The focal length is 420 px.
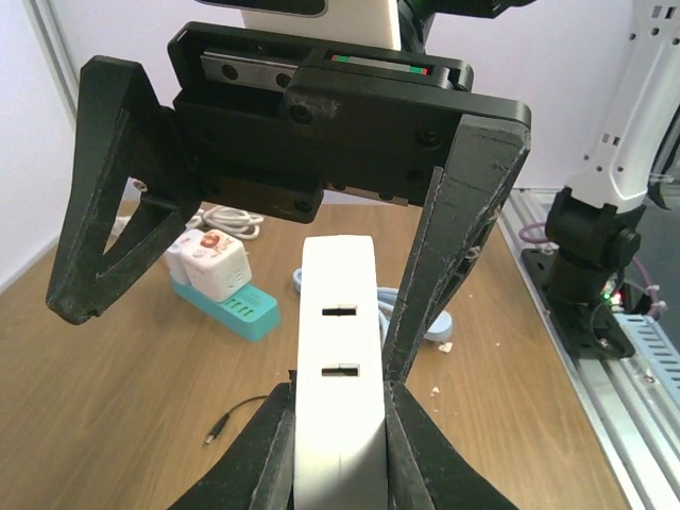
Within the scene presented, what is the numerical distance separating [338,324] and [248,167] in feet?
0.33

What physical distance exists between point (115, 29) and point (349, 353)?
774 millimetres

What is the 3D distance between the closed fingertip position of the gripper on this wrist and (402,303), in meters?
0.03

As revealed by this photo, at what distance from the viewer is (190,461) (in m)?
0.36

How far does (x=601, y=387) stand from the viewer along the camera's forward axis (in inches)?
16.51

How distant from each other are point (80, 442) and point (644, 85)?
1.951 ft

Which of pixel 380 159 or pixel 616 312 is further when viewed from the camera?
pixel 616 312

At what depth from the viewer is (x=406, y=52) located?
12.7 cm

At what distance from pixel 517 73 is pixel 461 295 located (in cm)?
38.7

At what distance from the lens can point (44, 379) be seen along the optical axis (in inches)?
17.17

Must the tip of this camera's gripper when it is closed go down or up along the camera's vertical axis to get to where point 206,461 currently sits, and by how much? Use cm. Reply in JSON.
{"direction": "down", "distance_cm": 14.3}

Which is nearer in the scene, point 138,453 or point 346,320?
point 346,320

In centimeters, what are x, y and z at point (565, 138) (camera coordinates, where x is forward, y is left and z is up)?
(71.9, -39.5, 21.0)

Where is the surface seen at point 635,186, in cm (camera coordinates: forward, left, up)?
(40.5, -29.2, 7.2)

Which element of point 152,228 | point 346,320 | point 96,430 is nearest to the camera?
point 346,320

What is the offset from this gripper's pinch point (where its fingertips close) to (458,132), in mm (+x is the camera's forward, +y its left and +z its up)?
(12, -30, 67)

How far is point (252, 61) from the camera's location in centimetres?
13.6

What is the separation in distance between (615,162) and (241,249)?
39.4 centimetres

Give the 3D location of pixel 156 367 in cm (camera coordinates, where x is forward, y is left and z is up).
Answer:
(44.9, 19.7, -11.6)

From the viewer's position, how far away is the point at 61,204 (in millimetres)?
702

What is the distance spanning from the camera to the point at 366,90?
117mm

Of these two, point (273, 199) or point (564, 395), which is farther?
point (564, 395)

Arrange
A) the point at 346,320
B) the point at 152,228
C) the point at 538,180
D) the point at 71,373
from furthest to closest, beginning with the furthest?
the point at 538,180, the point at 71,373, the point at 152,228, the point at 346,320

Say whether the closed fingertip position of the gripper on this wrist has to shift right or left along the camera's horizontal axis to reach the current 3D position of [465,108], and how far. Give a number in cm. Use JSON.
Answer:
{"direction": "right", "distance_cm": 3.3}

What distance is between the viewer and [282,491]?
2.87 inches

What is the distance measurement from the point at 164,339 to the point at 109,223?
393 mm

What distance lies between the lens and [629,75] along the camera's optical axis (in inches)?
14.40
